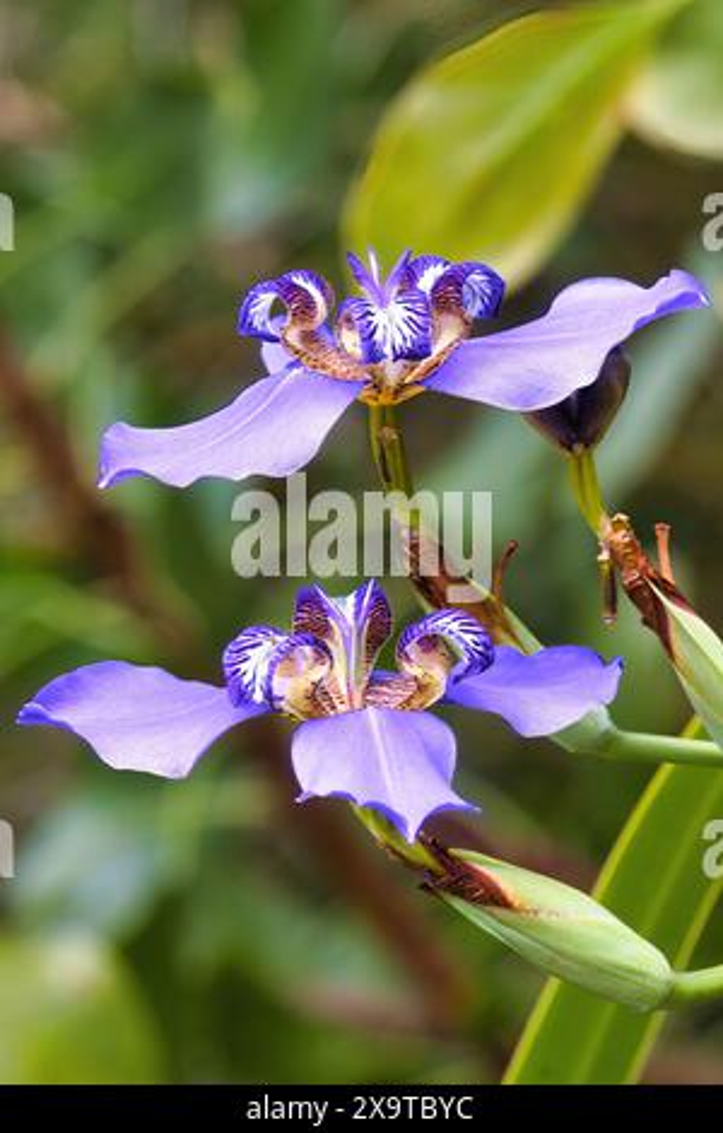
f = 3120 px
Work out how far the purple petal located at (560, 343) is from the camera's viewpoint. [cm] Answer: Around 45.5 cm.
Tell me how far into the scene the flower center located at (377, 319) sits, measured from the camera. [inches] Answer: Around 18.7 in.
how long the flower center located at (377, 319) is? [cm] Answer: Around 3.9 cm.
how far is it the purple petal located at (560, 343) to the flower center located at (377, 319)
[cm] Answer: Around 3.3 cm.
